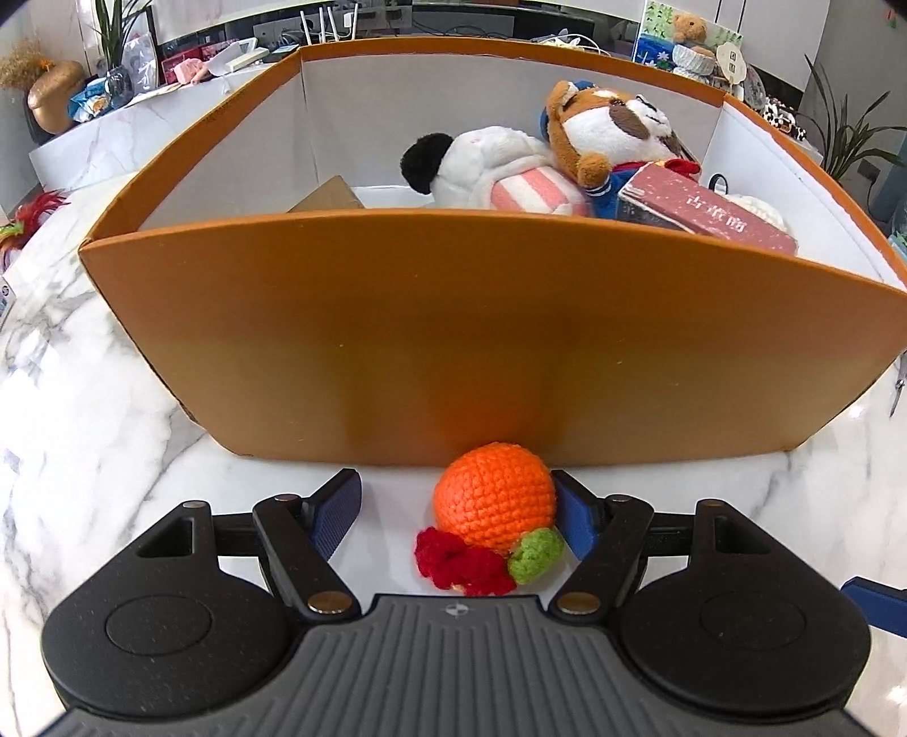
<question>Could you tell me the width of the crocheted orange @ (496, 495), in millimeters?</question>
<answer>38mm</answer>
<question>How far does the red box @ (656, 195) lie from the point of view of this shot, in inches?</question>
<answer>4.1in</answer>
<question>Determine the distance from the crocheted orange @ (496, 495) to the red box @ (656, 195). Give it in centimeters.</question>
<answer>10.1cm</answer>
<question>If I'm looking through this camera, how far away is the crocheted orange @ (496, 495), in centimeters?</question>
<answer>12.3cm</answer>
